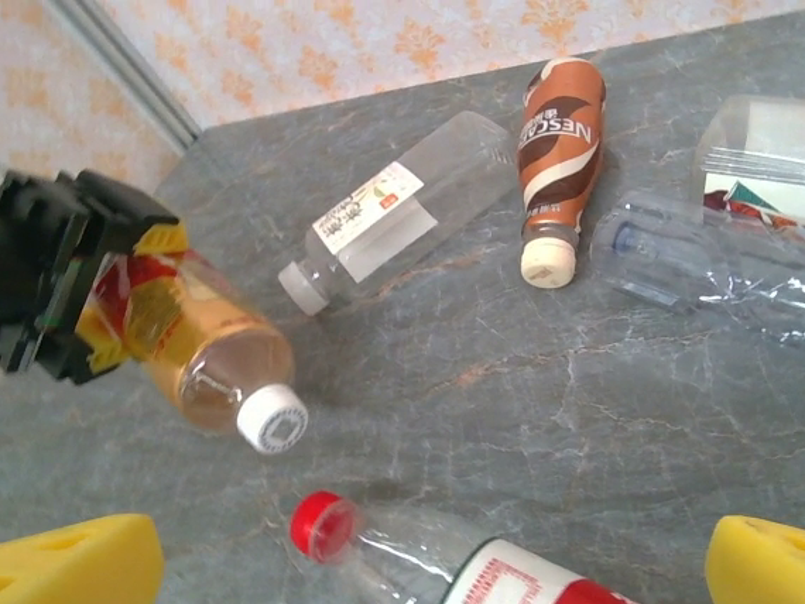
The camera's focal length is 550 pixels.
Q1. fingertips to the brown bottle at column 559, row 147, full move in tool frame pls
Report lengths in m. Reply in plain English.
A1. The hand-frame displacement from the fingertips to the brown bottle at column 559, row 147 is 0.080 m to the right, 0.027 m up and 0.293 m forward.

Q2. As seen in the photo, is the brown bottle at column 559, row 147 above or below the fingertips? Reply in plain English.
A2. The brown bottle at column 559, row 147 appears above the fingertips in the photo.

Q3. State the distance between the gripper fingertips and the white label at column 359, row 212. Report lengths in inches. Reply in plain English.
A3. From the end effector fingertips to the white label at column 359, row 212 it is 13.0 in.

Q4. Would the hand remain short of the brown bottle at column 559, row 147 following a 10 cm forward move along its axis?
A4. Yes.

